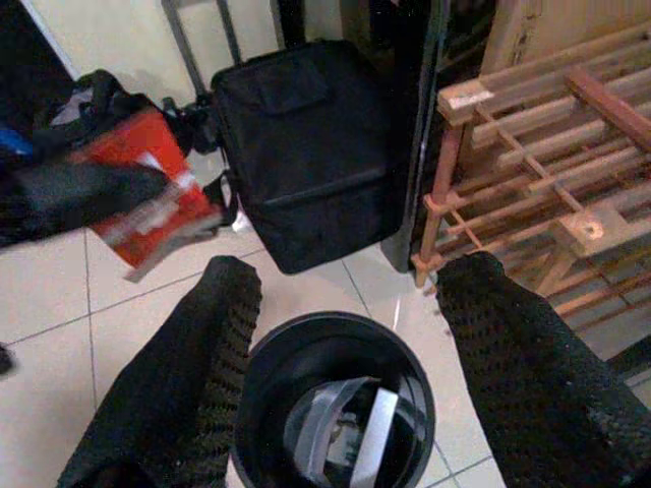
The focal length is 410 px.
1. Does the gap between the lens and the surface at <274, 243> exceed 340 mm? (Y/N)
Y
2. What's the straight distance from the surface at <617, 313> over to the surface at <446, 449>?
352 mm
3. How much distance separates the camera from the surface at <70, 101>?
923 mm
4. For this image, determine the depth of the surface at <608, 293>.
615 mm
